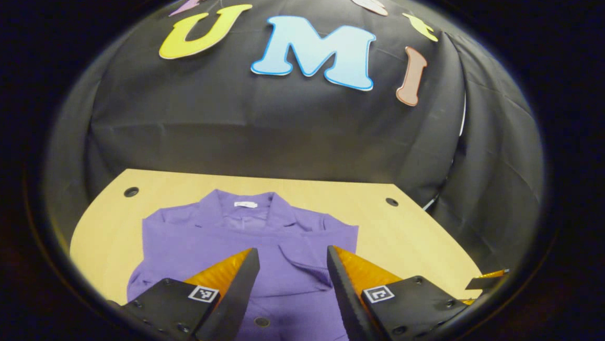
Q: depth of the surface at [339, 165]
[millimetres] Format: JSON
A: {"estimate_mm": 603}
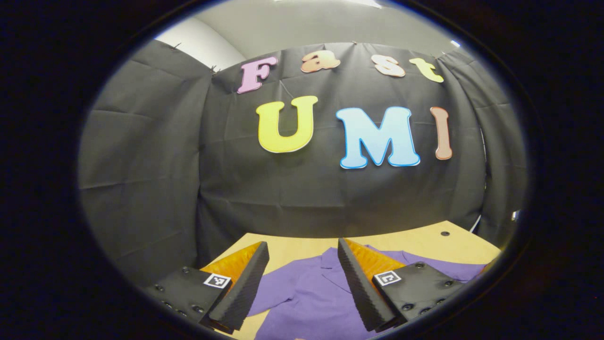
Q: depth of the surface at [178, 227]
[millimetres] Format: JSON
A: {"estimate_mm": 689}
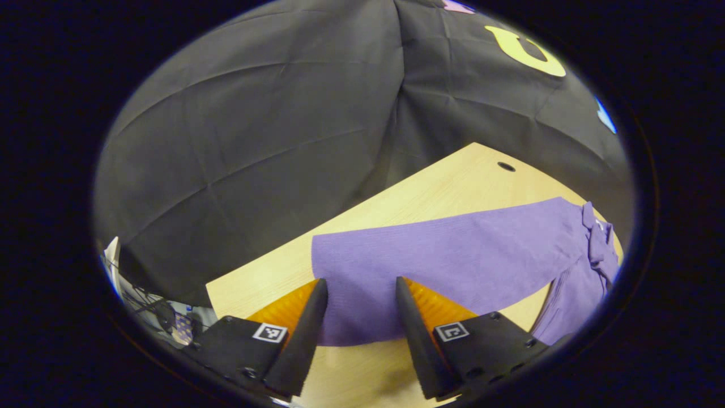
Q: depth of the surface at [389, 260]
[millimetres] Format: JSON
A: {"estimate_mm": 177}
